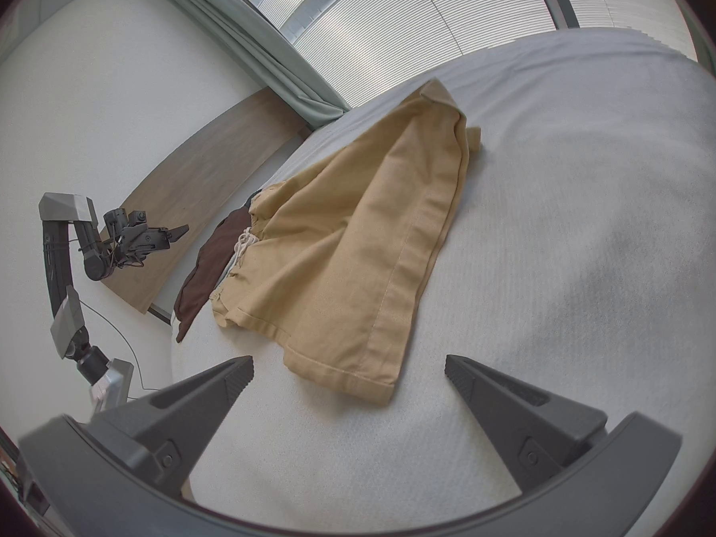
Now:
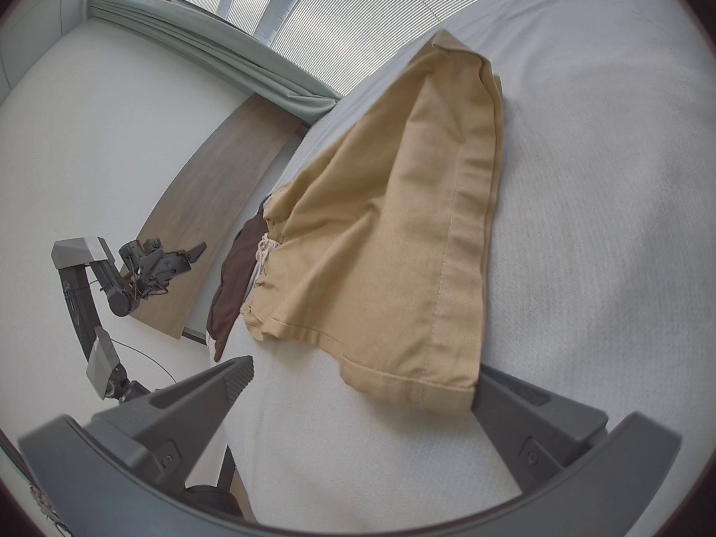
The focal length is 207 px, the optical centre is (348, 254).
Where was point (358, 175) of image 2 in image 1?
[339, 194]
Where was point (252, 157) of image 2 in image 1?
[251, 149]
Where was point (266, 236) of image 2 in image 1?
[248, 230]
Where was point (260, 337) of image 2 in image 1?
[224, 324]
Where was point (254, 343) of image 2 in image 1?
[218, 329]
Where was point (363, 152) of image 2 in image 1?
[346, 174]
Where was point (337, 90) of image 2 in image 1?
[347, 101]
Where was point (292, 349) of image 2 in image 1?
[251, 339]
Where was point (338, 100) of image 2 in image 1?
[346, 111]
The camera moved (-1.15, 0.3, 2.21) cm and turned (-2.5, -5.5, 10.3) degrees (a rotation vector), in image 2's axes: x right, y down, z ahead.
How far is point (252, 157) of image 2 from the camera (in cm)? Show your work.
In image 1: (251, 149)
Lens distortion: too large to triangulate
Depth ~ 107.0 cm
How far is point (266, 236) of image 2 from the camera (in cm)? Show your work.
In image 1: (248, 230)
Lens distortion: small
Without the rotation = (248, 230) rotated by (2.5, 5.5, -10.3) degrees = (268, 238)
Disparity in x = 268 - 266 = 2 px, too small to triangulate
Depth ~ 41.7 cm
